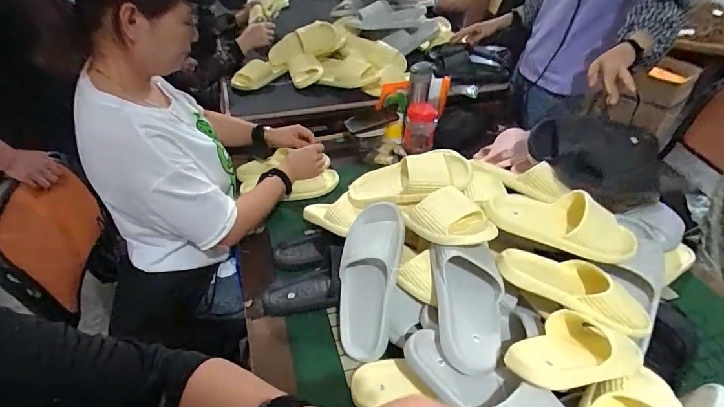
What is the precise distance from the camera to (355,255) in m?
0.68

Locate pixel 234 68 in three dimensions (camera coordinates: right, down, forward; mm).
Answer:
(-402, -421, 1249)

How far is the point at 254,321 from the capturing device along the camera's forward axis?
2.497 feet

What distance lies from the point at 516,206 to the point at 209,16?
1.57 m

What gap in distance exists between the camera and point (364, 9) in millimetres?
1422

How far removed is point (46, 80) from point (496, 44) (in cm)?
132.0

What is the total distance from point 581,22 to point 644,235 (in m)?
0.69

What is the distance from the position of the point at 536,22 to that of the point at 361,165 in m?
0.70

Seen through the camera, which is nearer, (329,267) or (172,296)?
(329,267)

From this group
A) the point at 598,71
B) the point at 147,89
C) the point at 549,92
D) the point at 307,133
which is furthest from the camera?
the point at 549,92

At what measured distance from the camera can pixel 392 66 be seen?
1273 mm

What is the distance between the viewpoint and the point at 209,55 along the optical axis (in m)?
1.22

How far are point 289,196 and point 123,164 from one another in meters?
0.38

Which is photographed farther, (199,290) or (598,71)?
(199,290)

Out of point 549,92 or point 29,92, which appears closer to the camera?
point 29,92

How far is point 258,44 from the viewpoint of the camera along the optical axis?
54.02 inches

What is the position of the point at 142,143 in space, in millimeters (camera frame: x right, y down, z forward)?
(-384, -103, 685)

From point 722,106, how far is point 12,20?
1923 millimetres

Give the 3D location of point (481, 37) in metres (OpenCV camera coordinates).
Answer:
(0.408, -0.567, 1.404)

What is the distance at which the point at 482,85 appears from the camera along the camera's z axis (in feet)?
4.20

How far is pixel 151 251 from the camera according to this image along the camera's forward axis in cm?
88.9

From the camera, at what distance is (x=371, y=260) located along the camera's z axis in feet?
2.25

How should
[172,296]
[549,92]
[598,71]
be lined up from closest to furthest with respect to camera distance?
[598,71]
[172,296]
[549,92]
